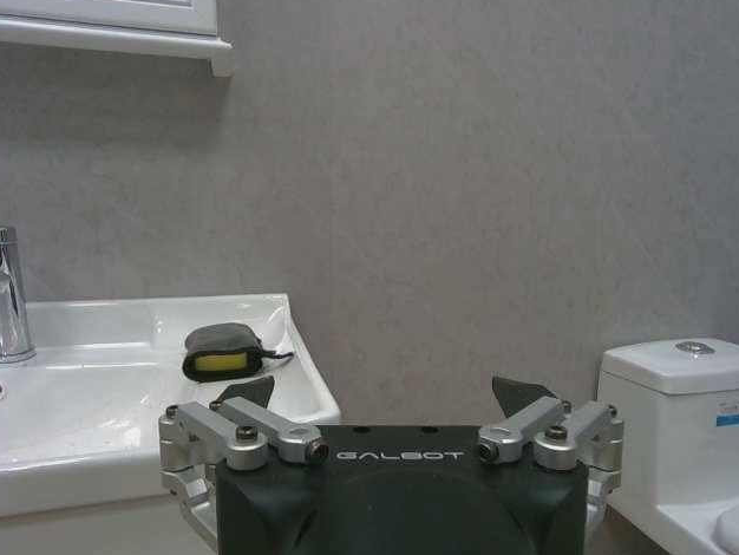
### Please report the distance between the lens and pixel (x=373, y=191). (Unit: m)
0.849 m

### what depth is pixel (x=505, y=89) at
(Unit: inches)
35.2 in

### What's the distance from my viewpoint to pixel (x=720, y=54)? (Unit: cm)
102.2 cm

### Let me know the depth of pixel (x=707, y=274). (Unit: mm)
1080 mm

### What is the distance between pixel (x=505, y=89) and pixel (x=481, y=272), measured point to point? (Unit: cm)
35.7 cm

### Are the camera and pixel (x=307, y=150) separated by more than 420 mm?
yes

